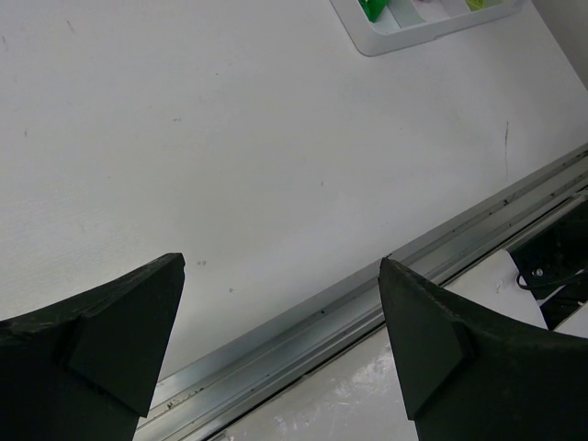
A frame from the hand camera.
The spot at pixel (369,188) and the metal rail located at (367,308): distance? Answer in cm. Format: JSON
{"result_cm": 14.3}
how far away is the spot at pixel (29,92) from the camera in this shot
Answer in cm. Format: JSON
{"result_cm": 35.7}
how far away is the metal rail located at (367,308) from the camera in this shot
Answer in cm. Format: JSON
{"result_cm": 41.1}
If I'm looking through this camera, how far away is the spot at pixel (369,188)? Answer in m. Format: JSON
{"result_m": 0.442}
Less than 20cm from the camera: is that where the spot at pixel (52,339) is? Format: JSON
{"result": true}
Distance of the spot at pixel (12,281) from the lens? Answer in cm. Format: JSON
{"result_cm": 31.4}
